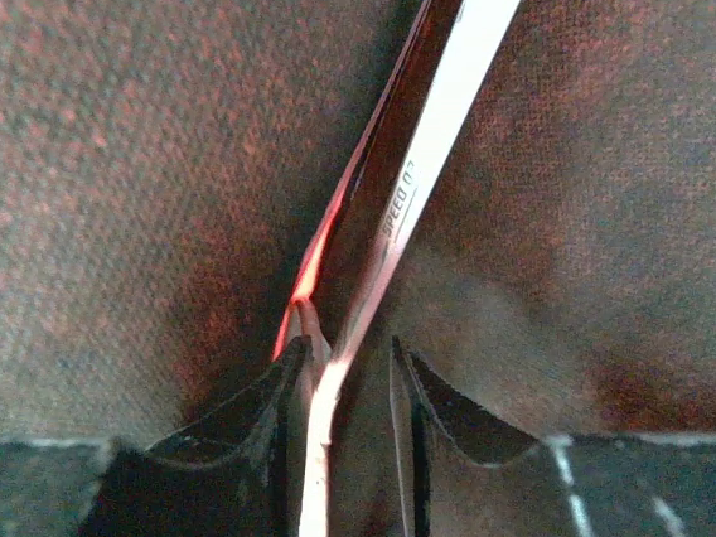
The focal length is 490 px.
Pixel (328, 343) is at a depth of 0.15 m.
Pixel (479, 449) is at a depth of 0.07 m.
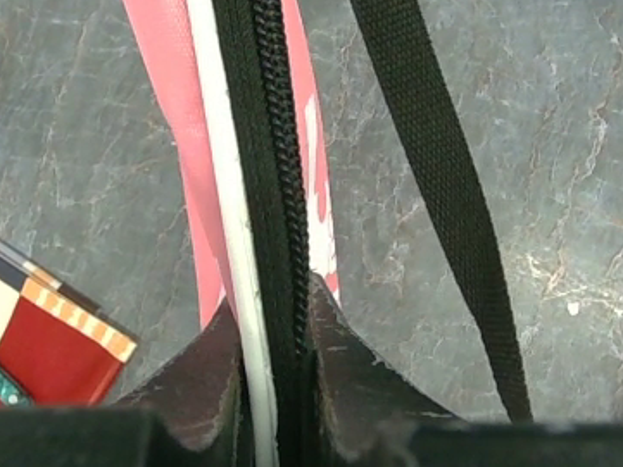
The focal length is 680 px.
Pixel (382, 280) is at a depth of 0.39 m.
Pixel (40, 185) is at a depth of 0.43 m.
